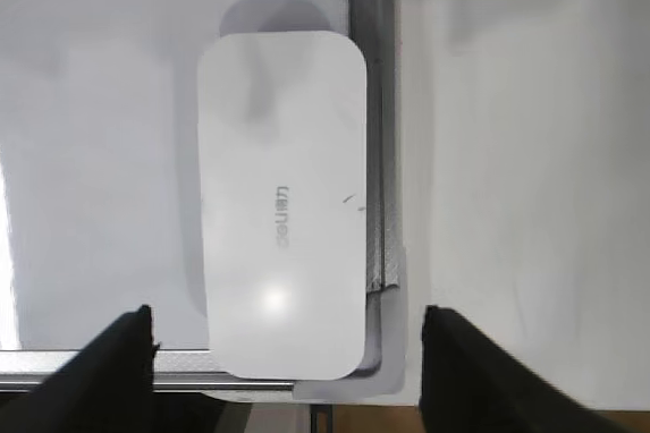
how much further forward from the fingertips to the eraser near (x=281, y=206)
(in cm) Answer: 9.4 cm
